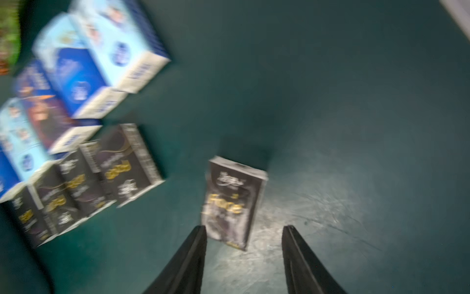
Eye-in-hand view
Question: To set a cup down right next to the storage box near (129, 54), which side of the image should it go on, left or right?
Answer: Left

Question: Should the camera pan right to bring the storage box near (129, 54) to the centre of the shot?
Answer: No

